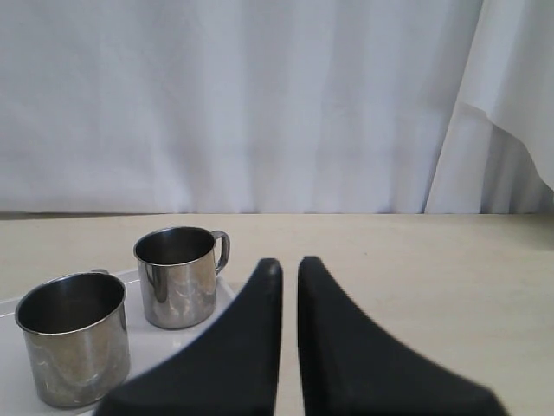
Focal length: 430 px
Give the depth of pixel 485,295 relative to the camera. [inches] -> 20.8 inches from the camera.
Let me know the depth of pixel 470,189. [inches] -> Close to 29.5 inches.
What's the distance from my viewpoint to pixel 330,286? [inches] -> The depth is 3.8 inches.
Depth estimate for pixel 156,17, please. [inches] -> That's 23.2 inches.
